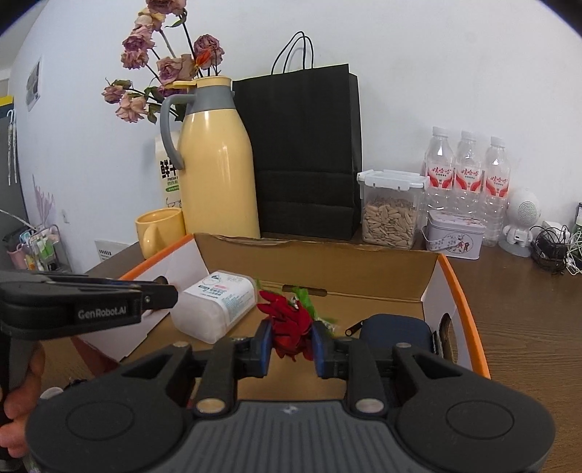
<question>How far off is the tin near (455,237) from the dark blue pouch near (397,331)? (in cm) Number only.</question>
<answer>27.8</answer>
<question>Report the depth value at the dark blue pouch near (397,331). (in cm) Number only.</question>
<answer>22.9</answer>
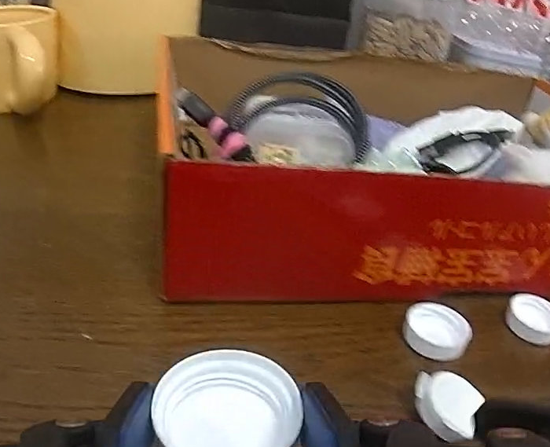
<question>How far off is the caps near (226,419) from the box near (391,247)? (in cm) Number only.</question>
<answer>14.2</answer>
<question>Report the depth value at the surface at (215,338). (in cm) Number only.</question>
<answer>24.6</answer>
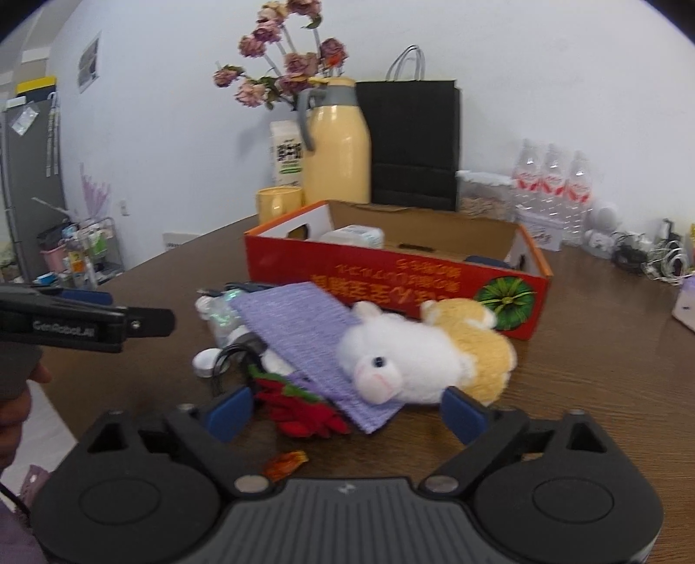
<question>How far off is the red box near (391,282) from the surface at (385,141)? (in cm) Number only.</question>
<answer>48.7</answer>
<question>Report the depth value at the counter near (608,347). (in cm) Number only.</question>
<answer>27.6</answer>
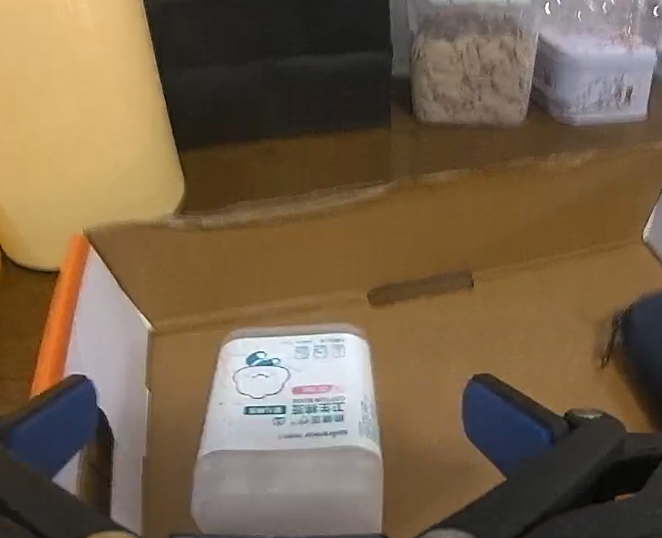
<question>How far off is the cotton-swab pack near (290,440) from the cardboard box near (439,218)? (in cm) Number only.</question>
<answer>14.0</answer>
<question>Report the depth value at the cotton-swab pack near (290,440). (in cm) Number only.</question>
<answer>19.3</answer>
